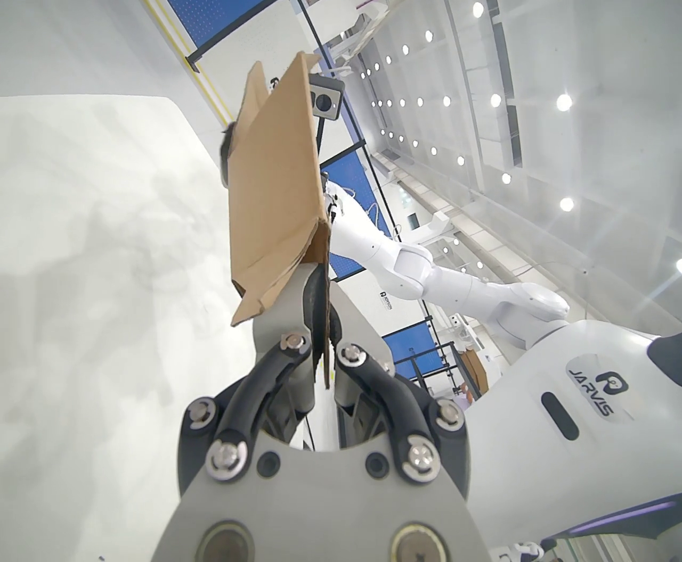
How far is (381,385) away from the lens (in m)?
0.076

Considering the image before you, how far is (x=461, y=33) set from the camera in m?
3.628

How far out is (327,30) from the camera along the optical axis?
365.9 cm

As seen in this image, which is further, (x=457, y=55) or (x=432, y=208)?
(x=432, y=208)

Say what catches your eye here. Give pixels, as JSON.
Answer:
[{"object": "carton", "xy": [273, 187]}]

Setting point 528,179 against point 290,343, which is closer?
point 290,343

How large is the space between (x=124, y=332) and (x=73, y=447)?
0.339 feet

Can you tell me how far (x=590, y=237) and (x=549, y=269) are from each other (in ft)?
2.890

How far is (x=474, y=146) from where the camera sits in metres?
4.572

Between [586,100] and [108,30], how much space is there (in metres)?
4.622

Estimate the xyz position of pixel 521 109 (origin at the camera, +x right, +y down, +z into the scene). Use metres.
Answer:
(2.868, -2.574, 3.503)

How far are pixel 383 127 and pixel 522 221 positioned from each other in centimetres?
376.4

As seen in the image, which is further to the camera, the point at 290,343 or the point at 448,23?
the point at 448,23

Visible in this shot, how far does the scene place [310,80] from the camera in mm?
276

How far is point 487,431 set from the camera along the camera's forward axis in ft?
1.388

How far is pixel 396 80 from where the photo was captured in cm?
539.0

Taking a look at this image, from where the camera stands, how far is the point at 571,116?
2918 mm

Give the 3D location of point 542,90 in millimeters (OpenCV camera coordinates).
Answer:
(2862, -2582, 3083)
